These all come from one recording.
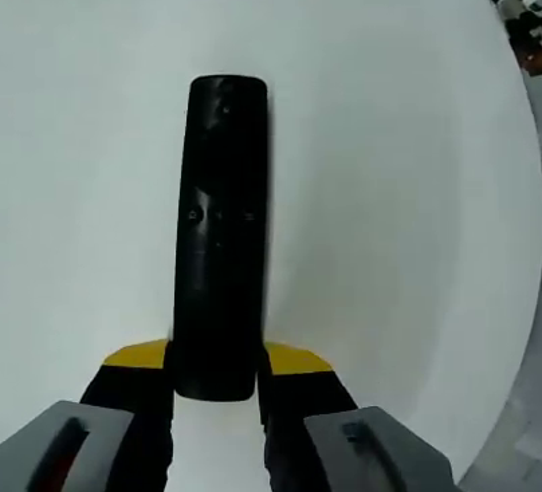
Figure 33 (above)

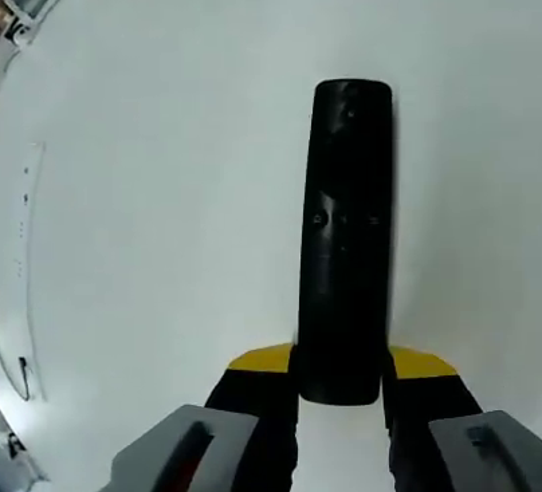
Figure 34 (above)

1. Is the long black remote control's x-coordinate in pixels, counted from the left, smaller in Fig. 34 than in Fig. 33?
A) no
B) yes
A)
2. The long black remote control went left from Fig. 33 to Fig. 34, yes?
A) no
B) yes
A)
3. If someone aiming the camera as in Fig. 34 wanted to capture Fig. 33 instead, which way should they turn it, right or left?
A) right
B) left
A)
